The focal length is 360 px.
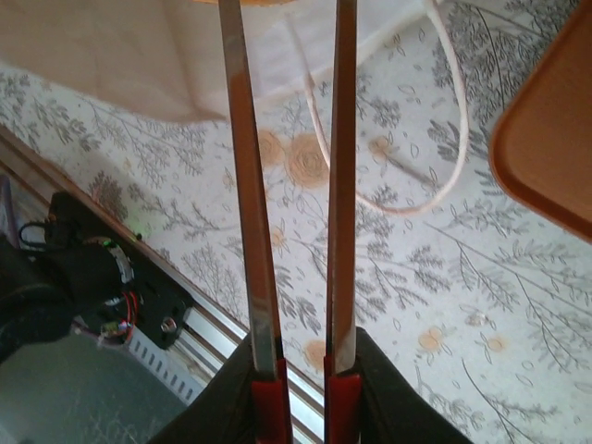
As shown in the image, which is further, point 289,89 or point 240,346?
point 289,89

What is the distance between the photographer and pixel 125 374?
40.7 centimetres

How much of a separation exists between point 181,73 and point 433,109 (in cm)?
19.4

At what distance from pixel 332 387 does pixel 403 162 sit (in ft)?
0.63

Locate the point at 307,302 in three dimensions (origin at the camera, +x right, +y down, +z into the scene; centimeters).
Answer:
(0.8, 6.3, 29.2)

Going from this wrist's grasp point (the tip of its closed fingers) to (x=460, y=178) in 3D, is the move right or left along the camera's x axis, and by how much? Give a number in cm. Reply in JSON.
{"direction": "right", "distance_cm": 10.0}

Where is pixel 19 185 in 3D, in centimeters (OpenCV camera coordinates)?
(-32.7, -4.7, 42.0)

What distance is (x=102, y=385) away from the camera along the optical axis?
0.43 meters

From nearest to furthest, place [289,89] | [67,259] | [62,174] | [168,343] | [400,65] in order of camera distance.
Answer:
[400,65] → [289,89] → [67,259] → [168,343] → [62,174]

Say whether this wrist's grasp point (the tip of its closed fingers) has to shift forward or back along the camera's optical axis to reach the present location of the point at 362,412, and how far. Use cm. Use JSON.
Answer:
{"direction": "back", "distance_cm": 2.7}

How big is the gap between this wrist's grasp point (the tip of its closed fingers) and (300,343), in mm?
218

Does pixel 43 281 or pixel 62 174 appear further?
pixel 62 174

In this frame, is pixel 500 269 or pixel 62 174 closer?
pixel 500 269

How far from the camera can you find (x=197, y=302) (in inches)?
13.40

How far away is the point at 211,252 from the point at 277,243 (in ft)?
0.23

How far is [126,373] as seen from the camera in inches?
15.98

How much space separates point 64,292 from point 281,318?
17.8 centimetres

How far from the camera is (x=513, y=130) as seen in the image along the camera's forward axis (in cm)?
20.4

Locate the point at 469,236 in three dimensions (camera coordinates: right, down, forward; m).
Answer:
(0.110, 0.007, 0.230)

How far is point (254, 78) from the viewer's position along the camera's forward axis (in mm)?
269

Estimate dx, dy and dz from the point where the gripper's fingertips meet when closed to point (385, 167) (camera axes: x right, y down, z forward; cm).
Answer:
(5.7, -7.1, 14.7)

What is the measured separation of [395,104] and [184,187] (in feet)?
0.63

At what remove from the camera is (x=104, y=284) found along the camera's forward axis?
1.077ft

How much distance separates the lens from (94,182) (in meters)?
0.37

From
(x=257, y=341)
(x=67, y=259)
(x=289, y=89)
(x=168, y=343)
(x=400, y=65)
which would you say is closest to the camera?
(x=257, y=341)

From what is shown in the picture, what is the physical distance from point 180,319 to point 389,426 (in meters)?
0.32

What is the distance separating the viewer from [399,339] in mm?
265
